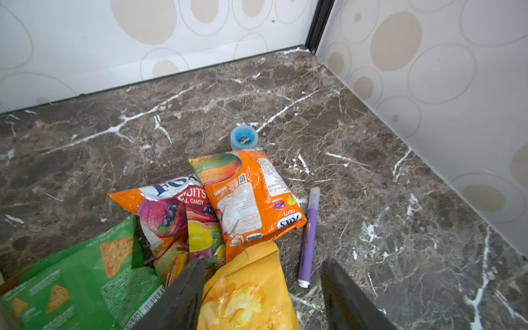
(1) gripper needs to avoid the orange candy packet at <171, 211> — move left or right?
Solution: right
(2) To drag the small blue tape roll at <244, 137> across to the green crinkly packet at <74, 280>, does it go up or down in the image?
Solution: down
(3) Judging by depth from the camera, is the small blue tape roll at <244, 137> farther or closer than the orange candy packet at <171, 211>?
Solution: farther
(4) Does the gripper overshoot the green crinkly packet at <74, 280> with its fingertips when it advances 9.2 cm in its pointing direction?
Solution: yes
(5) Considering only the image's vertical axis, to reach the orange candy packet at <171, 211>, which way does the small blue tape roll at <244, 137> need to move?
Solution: down
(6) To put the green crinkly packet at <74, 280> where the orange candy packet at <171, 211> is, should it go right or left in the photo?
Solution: right
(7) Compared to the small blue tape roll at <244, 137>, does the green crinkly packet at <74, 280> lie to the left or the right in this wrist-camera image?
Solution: left
